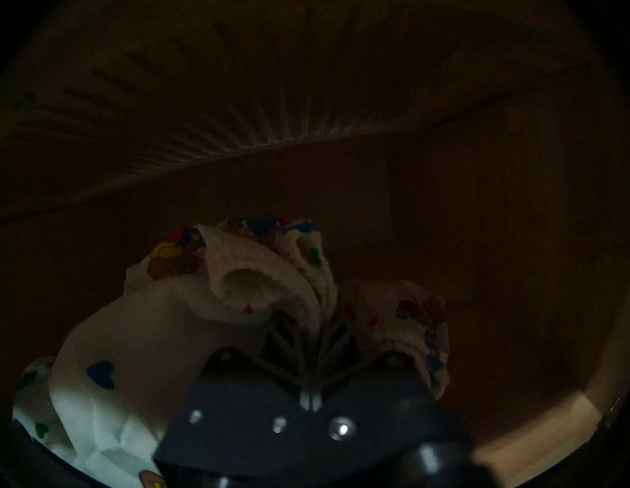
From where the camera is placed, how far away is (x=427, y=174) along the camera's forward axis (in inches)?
9.14

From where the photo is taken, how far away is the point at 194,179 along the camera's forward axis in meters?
0.321

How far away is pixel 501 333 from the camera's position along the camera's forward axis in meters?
0.138

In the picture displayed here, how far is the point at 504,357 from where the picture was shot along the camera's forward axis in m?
0.120

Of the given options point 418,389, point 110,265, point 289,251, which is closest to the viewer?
point 418,389

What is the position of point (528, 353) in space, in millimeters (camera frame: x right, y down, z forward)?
(127, 66, 115)

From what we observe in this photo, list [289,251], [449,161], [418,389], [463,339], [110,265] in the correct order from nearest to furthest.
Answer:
[418,389] < [289,251] < [463,339] < [449,161] < [110,265]

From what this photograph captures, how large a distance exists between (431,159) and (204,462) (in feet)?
0.839

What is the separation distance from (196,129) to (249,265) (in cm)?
7.7

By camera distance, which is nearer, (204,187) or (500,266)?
(500,266)

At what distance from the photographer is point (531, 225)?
4.64 inches

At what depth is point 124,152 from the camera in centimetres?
11.8

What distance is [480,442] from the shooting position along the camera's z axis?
0.080m

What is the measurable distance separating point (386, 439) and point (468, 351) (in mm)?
121

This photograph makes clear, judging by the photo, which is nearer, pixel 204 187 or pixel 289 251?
pixel 289 251

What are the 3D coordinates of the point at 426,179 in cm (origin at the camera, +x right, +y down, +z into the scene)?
(11.7, -6.4, 23.6)

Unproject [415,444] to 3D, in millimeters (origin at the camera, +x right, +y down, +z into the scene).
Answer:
(22, 43, 43)

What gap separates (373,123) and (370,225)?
20.0cm

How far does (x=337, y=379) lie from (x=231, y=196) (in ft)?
1.018

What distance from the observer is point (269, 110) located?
0.110m

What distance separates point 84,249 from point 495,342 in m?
0.384

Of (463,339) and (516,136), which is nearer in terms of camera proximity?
(516,136)

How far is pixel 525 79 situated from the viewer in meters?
0.091
